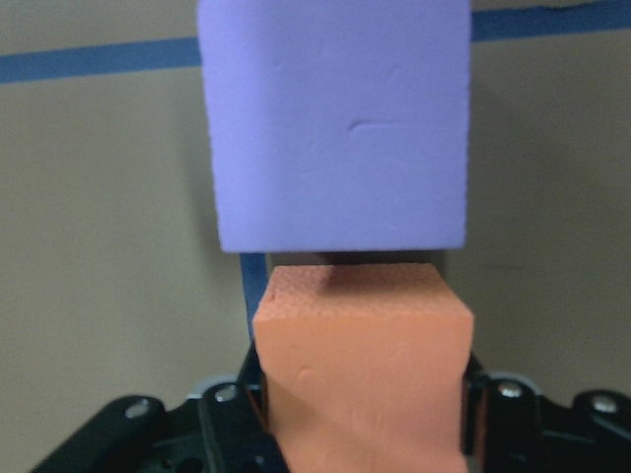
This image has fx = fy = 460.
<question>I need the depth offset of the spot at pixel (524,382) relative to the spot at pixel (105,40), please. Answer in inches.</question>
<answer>approx. -2.1 in</answer>
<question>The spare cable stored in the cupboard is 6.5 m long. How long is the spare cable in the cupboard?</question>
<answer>6.5 m</answer>
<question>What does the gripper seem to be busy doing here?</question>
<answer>Picking up or placing a block</answer>
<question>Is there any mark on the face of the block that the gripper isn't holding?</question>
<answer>A small curved dent or scratch</answer>
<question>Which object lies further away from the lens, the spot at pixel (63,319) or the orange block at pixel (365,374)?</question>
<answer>the spot at pixel (63,319)</answer>
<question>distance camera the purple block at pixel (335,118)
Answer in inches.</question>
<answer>approx. 4.1 in</answer>
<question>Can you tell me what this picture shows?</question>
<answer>A black gripper holds an orange block next to a purple-blue block, above a greyish-tan surface with strips of blue tape.</answer>
